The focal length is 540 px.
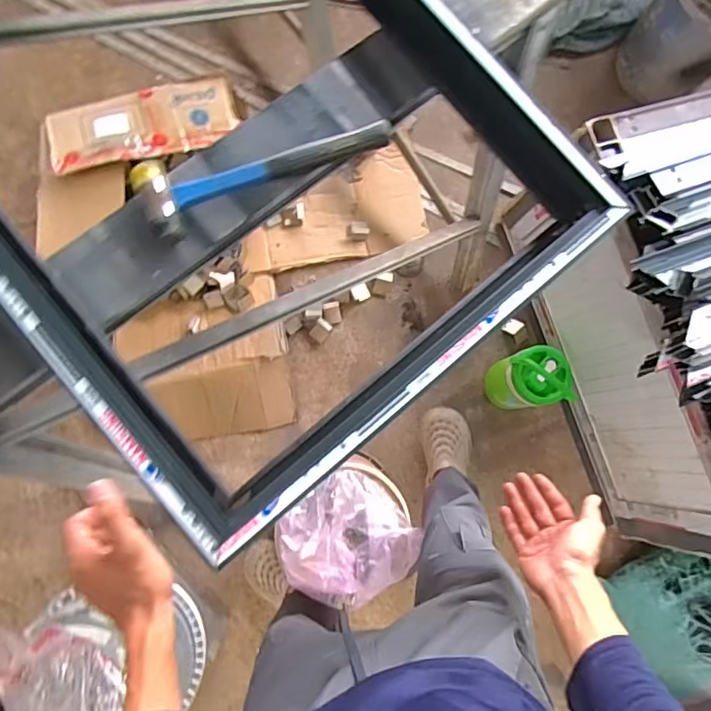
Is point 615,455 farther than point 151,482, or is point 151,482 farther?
point 615,455

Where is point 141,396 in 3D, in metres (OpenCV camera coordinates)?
(-0.231, 0.044, 0.582)

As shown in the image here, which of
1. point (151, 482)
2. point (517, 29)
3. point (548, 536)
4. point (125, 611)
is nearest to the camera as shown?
point (125, 611)

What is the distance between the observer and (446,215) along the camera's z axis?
4.367 ft

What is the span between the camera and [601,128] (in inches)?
40.72

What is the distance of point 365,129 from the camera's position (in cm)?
63.2

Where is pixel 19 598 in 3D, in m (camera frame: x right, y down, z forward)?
(-0.811, 0.587, 1.302)

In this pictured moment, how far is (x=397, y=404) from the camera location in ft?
1.826

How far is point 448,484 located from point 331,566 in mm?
303

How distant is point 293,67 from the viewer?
60.40 inches

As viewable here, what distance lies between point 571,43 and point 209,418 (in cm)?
142.2

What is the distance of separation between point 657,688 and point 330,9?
4.422 feet

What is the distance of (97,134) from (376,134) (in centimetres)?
81.3

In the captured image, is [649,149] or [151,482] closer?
[151,482]

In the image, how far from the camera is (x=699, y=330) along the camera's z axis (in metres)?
0.878

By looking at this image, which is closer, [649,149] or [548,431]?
[649,149]

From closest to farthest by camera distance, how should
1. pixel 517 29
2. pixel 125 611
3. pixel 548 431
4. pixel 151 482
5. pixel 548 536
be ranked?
1. pixel 125 611
2. pixel 151 482
3. pixel 548 536
4. pixel 517 29
5. pixel 548 431

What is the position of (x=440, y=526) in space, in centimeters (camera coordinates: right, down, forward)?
(13.6, 27.2, 86.0)

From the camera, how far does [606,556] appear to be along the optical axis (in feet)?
4.526

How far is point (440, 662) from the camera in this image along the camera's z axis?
0.531 m

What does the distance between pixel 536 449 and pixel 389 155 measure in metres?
0.888

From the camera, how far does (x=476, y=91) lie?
2.090 ft

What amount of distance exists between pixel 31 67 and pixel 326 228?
0.889 metres
